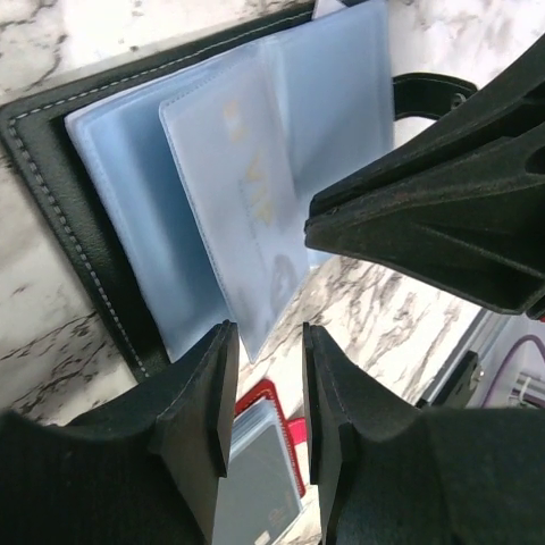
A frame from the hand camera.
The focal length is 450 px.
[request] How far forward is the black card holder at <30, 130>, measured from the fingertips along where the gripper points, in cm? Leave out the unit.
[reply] 1.5
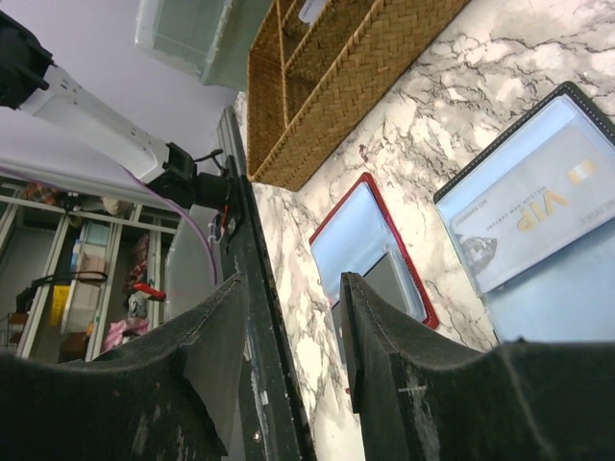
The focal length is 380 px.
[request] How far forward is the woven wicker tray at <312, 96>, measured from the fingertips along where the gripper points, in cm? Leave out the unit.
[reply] 23.3
